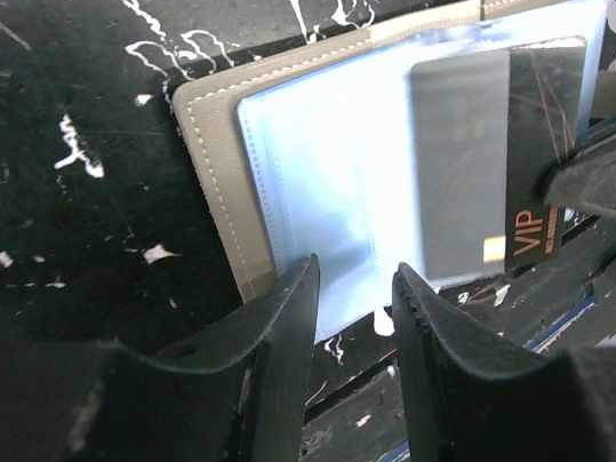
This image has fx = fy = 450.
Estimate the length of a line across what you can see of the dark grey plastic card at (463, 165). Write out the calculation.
True size ≈ 3.0 cm
Edges: (417, 165), (505, 165)
Apparent size = 505 - 417 = 88 px
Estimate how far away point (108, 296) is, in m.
0.122
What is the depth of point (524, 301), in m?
0.252
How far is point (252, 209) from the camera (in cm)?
13.2
